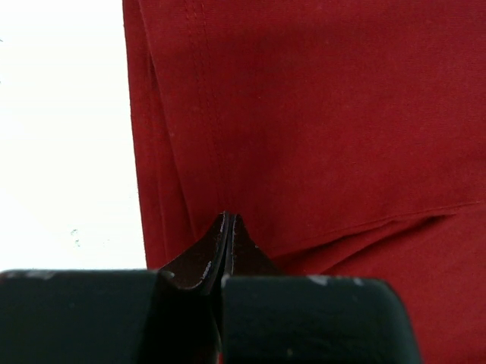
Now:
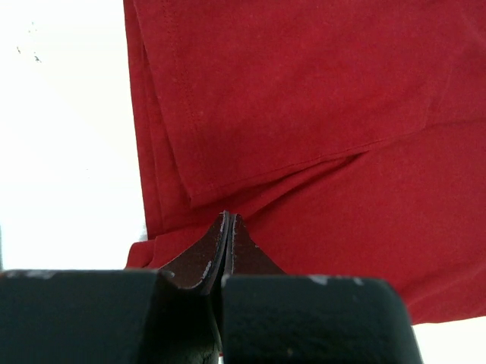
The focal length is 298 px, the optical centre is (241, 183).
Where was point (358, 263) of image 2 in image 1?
hidden
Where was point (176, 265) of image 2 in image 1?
on the gripper
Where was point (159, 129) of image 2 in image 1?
[170, 181]
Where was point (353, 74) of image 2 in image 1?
[455, 104]
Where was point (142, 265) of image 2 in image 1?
hidden
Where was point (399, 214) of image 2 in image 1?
[475, 285]
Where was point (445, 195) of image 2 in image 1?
out of view
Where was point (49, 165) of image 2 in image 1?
[21, 228]
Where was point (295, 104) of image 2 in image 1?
[365, 146]
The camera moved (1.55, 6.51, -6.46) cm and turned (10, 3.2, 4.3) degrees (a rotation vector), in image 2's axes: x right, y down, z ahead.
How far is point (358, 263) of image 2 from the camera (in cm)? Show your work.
Match in image 1: hidden, so can't triangulate
Depth by eye ≈ 25.4 cm
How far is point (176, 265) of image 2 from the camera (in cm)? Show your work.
Match in image 1: it moves with the camera, so can't triangulate
Depth by eye ≈ 8.2 cm
